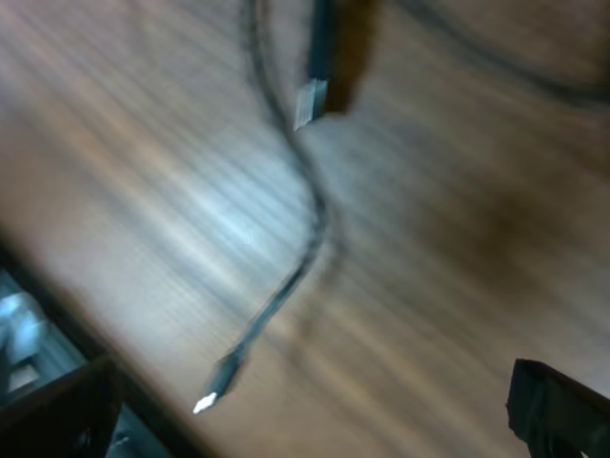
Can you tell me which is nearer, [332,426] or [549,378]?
[549,378]

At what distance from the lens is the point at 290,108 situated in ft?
0.461

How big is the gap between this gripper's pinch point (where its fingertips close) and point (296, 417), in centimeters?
9.8

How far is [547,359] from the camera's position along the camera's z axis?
0.118 metres

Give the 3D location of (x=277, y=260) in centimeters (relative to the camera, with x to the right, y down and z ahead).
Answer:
(-1.0, 1.2, 16.1)

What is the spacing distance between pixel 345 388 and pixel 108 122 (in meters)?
0.157

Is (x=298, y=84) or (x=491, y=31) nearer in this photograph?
(x=491, y=31)

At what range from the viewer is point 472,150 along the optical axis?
0.113 metres

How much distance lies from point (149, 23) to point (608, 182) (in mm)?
166

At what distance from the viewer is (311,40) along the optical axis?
12.7cm

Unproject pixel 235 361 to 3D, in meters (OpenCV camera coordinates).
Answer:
(-0.032, 0.061, 0.191)

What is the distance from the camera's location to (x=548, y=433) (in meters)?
0.081

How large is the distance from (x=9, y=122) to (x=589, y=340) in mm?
292

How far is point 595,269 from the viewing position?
105 mm

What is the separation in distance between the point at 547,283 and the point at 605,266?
1.5cm

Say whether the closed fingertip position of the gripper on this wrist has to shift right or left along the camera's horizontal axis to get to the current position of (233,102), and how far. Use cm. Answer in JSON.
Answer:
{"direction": "left", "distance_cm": 3.0}

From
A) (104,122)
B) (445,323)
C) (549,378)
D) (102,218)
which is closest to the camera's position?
(549,378)

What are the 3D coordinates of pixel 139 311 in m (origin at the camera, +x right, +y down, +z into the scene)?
(-0.088, 0.043, 0.221)

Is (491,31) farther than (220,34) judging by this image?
No

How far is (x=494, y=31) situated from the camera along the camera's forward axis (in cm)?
10.3

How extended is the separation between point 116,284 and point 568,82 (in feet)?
0.721

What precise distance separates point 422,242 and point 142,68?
0.133 meters

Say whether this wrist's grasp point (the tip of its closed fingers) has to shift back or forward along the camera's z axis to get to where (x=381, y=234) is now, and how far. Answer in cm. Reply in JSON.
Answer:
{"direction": "forward", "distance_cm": 4.0}

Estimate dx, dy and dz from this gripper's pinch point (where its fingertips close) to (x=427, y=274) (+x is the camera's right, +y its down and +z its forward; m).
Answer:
(0.036, -0.020, 0.036)

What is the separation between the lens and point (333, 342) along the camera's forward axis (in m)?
0.158

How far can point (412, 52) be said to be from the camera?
11.5 centimetres

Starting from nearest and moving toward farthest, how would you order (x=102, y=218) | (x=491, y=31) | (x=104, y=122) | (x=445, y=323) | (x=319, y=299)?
(x=491, y=31), (x=445, y=323), (x=319, y=299), (x=104, y=122), (x=102, y=218)
